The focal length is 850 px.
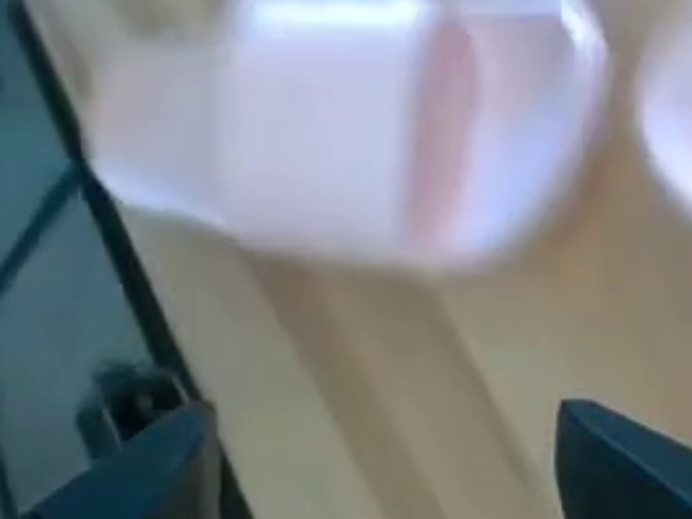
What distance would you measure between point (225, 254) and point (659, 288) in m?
0.214

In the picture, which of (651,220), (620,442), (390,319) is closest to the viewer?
(620,442)

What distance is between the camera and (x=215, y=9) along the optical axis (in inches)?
17.39

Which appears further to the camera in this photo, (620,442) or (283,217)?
(283,217)

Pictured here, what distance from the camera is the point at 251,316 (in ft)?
1.337

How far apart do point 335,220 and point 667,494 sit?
230mm

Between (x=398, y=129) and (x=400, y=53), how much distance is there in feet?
0.084

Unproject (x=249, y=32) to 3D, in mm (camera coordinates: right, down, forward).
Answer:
(-35, -82, 312)

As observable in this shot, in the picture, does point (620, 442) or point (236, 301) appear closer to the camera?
point (620, 442)

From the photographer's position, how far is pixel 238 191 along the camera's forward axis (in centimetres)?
31.9

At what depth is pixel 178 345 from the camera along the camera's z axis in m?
0.439

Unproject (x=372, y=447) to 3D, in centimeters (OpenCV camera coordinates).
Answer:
(1.1, 7.9, 35.5)

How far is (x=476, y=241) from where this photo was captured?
32.4 cm

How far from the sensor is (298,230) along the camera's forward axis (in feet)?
1.028

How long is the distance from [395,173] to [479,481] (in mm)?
121

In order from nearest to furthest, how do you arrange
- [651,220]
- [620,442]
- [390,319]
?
[620,442]
[651,220]
[390,319]

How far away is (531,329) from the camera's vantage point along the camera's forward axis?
313mm

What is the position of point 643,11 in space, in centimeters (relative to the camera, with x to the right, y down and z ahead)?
(10.1, -8.4, 29.5)

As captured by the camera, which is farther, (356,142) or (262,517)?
(262,517)

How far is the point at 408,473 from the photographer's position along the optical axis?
0.341 meters

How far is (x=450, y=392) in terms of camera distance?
33.3 cm

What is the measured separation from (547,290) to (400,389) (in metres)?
0.076

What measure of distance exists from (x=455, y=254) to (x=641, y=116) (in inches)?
3.20
